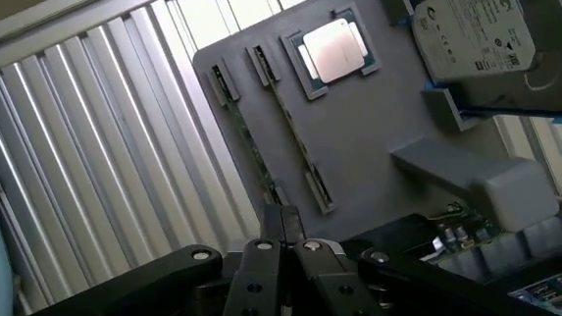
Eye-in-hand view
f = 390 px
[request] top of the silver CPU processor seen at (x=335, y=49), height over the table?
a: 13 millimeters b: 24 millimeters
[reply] b
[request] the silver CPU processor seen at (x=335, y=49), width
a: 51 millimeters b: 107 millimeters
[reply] a
